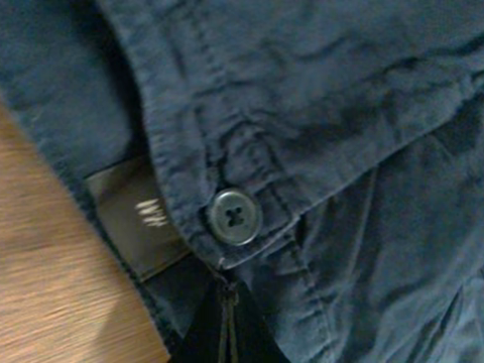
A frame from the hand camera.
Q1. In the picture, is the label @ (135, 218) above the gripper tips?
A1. Yes

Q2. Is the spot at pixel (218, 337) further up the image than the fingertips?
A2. No

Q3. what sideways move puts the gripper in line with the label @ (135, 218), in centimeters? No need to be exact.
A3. Left by 3 cm

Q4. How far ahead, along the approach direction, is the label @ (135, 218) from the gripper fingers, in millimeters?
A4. ~15 mm

